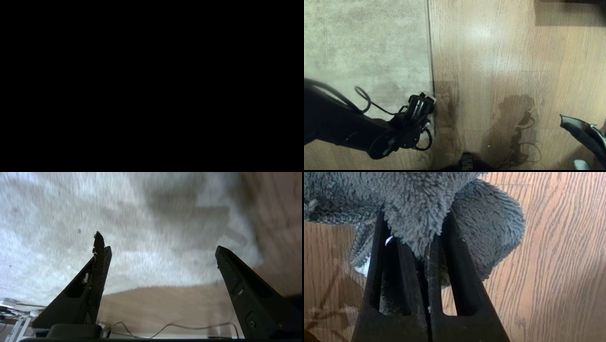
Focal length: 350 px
<question>In this image, is the surface at (351, 288) over 40cm away from the camera? Answer yes or no.</question>
<answer>yes</answer>
<question>Which of the two, the surface at (532, 309) or the surface at (530, 186), is further from the camera? Answer in a sentence.</question>
<answer>Of the surface at (532, 309) and the surface at (530, 186), the more distant from the viewpoint is the surface at (532, 309).</answer>
<question>How far into the scene is the surface at (586, 283), counting from the camera? Answer in a sentence.</question>
<answer>The range from the camera to the surface at (586, 283) is 56.5cm.</answer>
